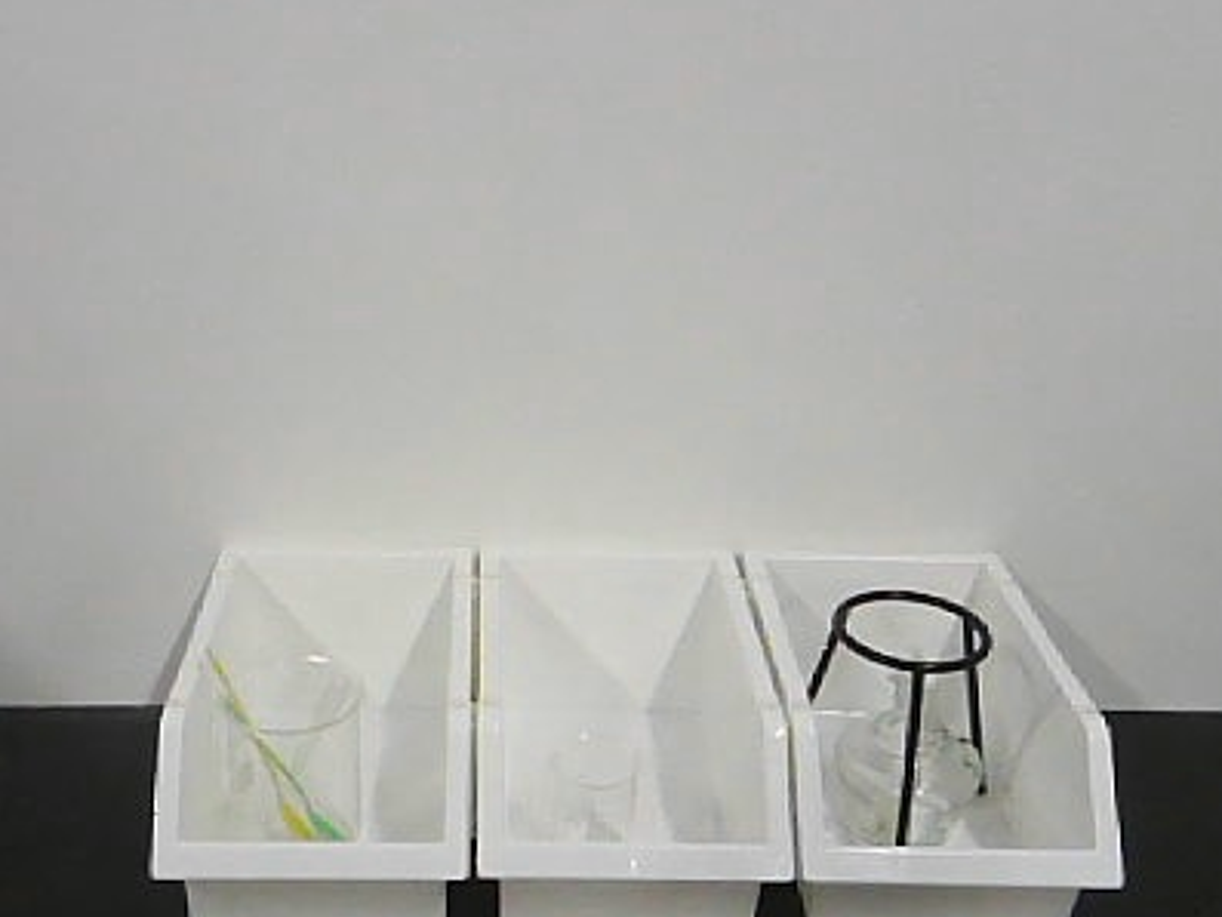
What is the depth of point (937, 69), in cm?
80.8
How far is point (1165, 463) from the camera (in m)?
0.902
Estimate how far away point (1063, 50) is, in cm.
80.5
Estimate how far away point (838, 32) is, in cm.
79.7
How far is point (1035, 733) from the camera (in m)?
0.817
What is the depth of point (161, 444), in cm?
89.4
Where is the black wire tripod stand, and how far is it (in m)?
(900, 592), 0.910 m
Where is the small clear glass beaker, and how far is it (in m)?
(592, 789), 0.875 m
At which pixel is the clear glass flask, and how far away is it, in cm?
(869, 773), 87.5 cm
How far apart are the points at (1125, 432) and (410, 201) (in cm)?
44.1
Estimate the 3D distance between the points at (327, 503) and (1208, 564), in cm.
53.6
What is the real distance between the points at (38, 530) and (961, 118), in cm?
58.1
